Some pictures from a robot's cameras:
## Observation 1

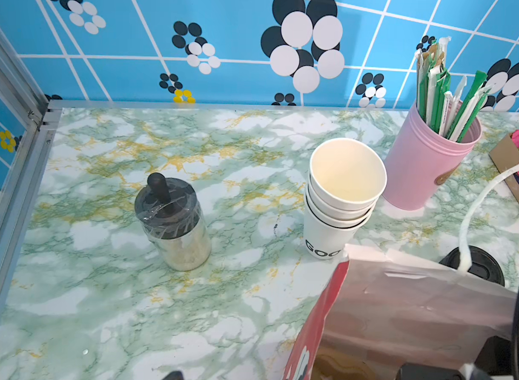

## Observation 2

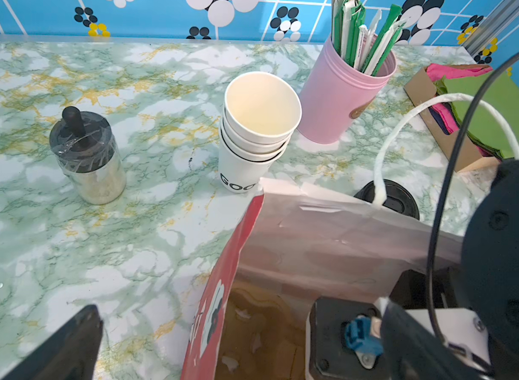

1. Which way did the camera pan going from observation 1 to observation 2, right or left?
right
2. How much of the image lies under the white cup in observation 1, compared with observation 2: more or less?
less
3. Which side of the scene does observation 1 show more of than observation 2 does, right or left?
left
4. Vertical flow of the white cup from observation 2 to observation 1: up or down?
down
